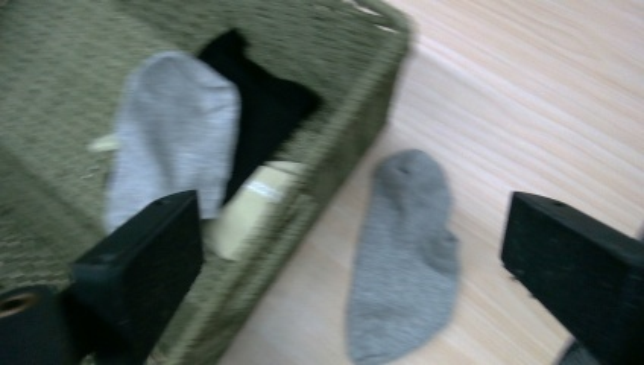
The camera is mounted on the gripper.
1. How much distance separates the camera from the spot at (518, 203)? Answer in cm. Leave out the unit.
8.6
2. Which is more close to camera, the spot at (392, 34) or the spot at (479, 105)?
spot at (392, 34)
3. Compute the depth of the spot at (59, 75) in camera coordinates. Answer in cm. Leave out the unit.
30.3
4. How far is the spot at (143, 152) from where the picture was taken? Answer in cm. Leave out the unit.
20.8
5. What distance separates the spot at (316, 23) from the camera? Answer in cm. Leave out the unit.
19.3
6. How far are the spot at (518, 203) and the spot at (59, 75) from each other? Answer in cm. Leave out the unit.
38.0
7. Say the depth of the spot at (388, 61). Answer in cm. Leave out the unit.
14.1
